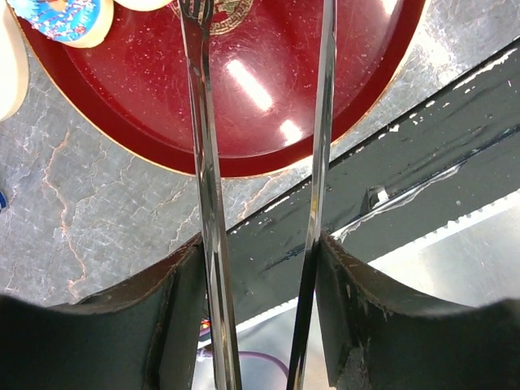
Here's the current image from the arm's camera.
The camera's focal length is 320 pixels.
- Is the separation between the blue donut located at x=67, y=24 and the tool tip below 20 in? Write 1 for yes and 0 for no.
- 1
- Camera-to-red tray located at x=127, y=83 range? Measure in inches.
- 10.9 in.
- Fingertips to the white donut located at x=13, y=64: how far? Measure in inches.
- It measures 11.2 in.
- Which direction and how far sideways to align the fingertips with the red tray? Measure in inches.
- Roughly 4.7 in left for the red tray.
